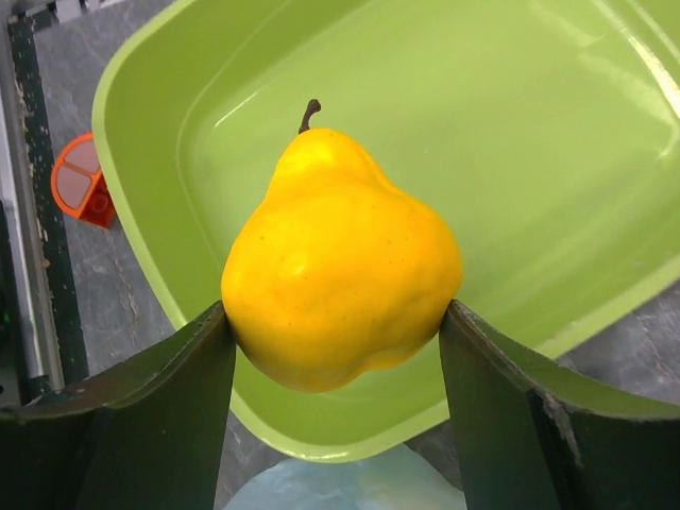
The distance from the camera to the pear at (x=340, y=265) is 118 mm.
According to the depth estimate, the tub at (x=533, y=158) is 302 mm from the camera.
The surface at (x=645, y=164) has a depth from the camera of 290 mm.
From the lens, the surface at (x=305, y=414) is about 248 mm away.
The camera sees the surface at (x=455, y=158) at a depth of 311 mm.
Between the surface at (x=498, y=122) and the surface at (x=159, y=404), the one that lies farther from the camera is the surface at (x=498, y=122).
